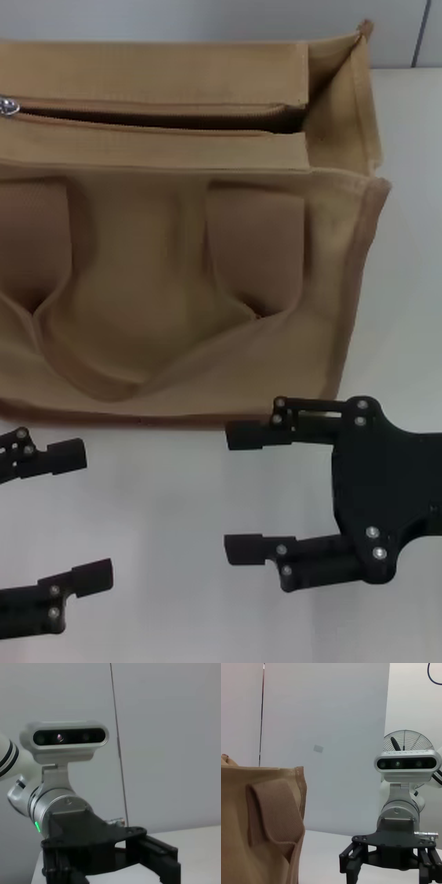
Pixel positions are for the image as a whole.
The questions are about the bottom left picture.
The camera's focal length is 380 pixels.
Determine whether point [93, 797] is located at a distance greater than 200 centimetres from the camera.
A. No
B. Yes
A.
